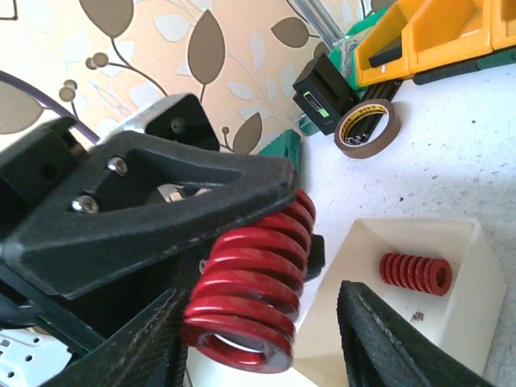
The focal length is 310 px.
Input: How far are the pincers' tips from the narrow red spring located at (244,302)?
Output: 1.8 centimeters
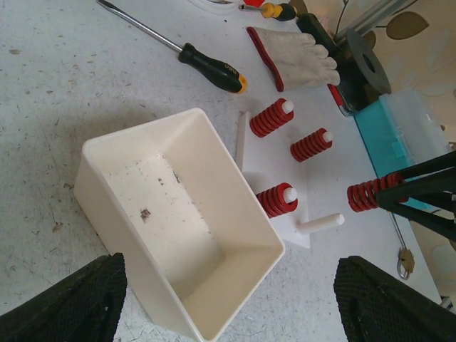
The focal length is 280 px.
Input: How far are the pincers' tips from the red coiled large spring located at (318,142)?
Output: 31.4 centimeters
